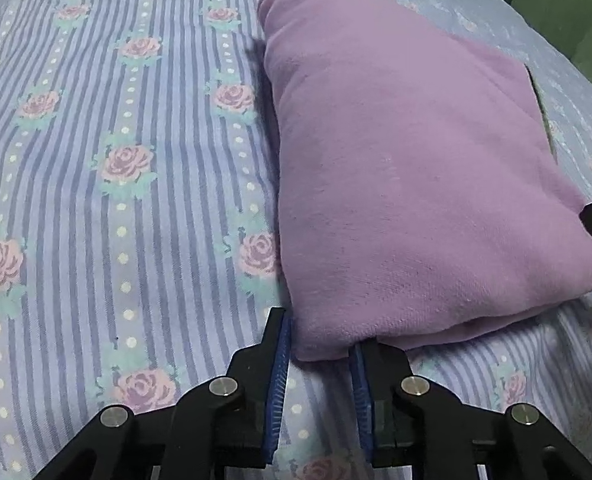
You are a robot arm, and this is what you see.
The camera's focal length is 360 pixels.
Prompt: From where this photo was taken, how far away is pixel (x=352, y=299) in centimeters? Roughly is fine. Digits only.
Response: 10

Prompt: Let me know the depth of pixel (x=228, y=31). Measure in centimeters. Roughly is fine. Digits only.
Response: 19

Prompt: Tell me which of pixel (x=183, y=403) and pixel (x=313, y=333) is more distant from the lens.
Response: pixel (x=313, y=333)

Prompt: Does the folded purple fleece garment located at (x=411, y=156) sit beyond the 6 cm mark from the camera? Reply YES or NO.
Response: YES

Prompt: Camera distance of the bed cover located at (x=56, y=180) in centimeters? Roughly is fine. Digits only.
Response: 12

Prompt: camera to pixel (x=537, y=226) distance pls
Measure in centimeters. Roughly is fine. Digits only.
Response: 12

